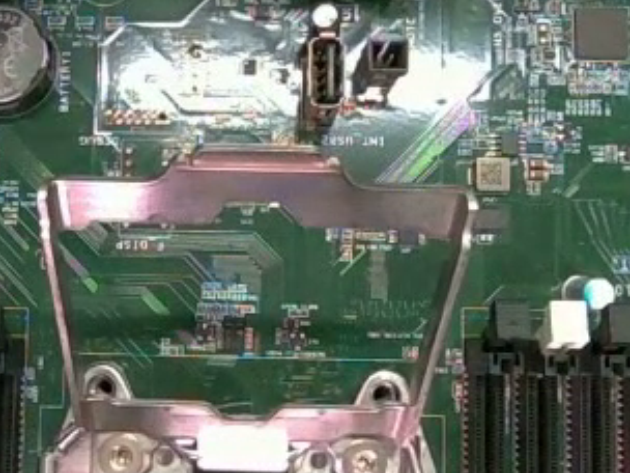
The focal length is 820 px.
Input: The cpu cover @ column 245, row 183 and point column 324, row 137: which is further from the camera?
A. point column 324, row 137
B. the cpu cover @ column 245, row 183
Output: A.
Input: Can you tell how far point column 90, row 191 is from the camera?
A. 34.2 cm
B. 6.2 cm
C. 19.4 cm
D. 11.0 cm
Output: D.
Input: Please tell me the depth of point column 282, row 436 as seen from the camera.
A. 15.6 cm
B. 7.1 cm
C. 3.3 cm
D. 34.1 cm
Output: A.
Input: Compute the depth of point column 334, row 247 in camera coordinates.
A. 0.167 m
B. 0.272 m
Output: A.
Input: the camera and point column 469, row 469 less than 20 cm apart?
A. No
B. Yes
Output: B.
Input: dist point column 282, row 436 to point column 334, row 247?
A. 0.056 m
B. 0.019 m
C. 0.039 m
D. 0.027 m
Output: C.
